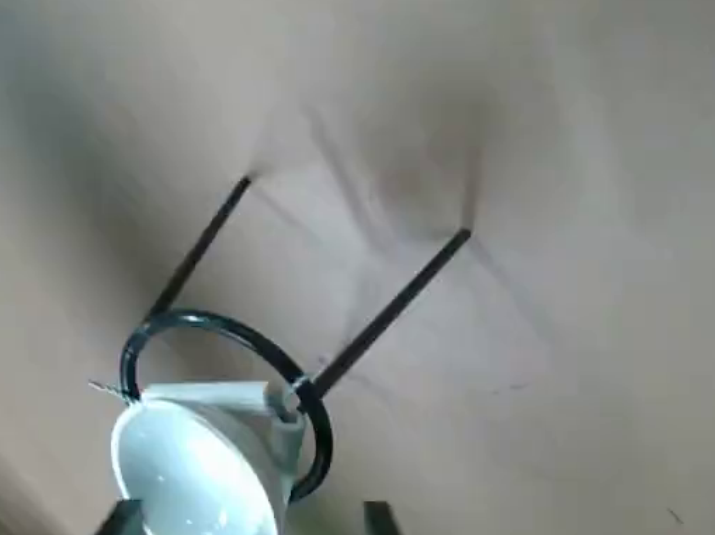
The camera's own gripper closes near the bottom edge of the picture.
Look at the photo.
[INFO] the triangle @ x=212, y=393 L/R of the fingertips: left
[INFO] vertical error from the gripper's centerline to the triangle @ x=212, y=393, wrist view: up by 3.4 cm
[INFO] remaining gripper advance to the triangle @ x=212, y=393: 1.3 cm
